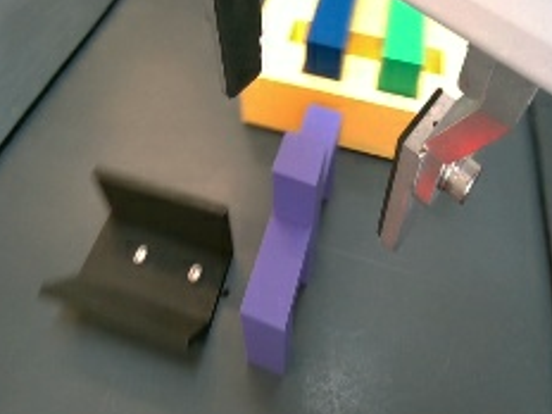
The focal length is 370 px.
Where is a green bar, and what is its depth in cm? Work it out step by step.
Pixel: (403, 44)
Opposite edges: (386, 45), (423, 50)
Span in pixels = sqrt((423 - 386)^2 + (50 - 45)^2) = 37 px
True span: about 3.4 cm
Depth = focal length * true span / span in pixels = 370 * 3.4 / 37 = 34.0 cm
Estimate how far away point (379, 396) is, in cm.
27.8
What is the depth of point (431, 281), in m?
0.321
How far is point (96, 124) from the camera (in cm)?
40.0
